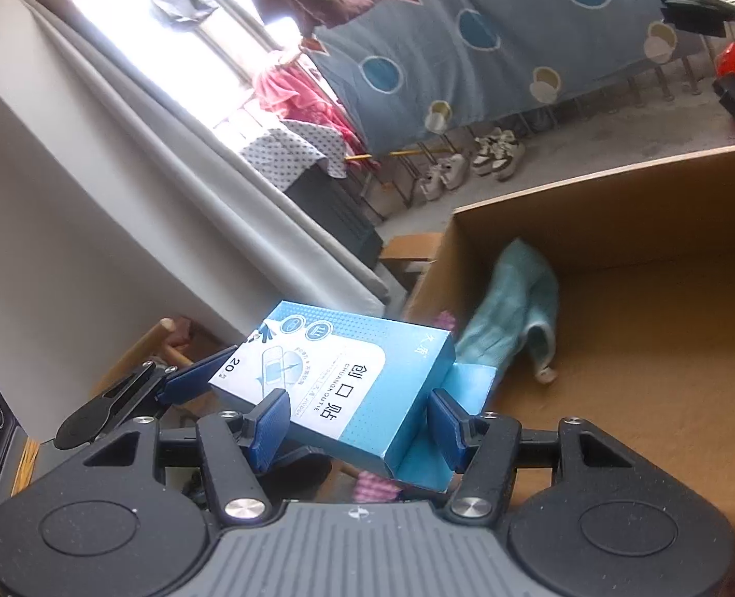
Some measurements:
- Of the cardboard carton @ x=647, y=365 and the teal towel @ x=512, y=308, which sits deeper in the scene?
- the teal towel
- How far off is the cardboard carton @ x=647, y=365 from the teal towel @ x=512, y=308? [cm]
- 13.9 cm
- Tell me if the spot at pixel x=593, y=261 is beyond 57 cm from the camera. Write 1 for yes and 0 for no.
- 0
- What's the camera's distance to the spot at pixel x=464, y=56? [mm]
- 1324 mm
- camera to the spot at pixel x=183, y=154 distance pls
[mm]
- 1000 mm
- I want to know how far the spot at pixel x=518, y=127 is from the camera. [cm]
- 149.3 cm
